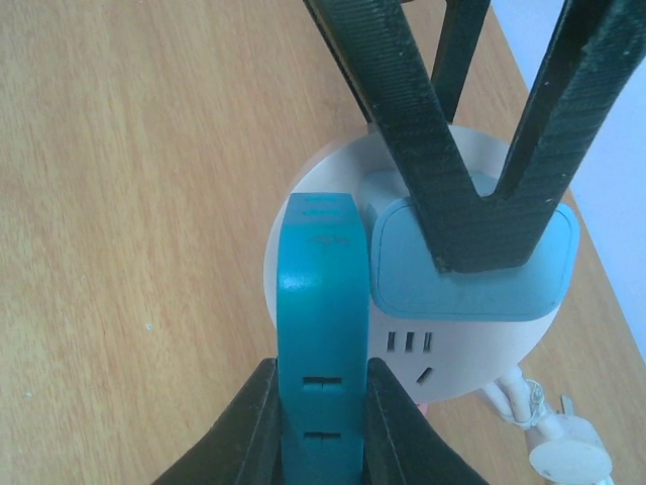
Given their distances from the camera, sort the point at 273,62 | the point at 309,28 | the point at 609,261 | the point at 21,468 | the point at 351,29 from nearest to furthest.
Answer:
the point at 351,29, the point at 21,468, the point at 273,62, the point at 309,28, the point at 609,261

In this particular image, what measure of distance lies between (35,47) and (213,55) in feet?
0.365

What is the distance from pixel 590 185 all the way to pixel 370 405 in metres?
0.523

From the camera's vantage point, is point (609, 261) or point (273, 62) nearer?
point (273, 62)

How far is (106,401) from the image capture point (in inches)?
7.93

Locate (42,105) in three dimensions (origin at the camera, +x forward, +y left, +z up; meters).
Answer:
(0.229, 0.162, 0.078)

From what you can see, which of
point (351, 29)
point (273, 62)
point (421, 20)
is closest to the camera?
point (351, 29)

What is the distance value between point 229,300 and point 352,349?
0.187 meters

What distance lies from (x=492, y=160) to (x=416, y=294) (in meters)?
0.050

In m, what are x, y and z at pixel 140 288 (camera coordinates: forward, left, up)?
(0.225, 0.102, -0.028)

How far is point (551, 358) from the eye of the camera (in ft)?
1.232

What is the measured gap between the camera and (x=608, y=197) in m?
0.462

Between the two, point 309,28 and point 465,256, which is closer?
point 465,256

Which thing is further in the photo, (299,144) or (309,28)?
(309,28)

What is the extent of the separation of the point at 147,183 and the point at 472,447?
30.1 centimetres

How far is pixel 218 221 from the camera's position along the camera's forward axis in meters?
0.259

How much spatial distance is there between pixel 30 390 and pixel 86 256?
70 mm

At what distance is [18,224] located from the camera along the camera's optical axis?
20.6 cm

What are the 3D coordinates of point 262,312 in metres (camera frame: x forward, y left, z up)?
(0.255, 0.037, -0.047)

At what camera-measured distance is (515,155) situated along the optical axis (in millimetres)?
75

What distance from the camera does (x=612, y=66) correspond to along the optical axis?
61 mm

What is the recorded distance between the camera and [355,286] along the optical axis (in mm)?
69

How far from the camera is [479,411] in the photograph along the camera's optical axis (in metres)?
0.315
